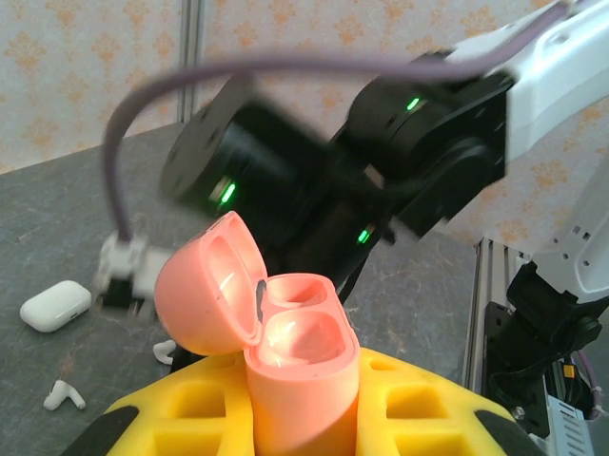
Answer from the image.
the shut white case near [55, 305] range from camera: 373 millimetres
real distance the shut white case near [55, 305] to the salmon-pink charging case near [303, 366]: 399 millimetres
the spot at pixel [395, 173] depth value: 187 millimetres
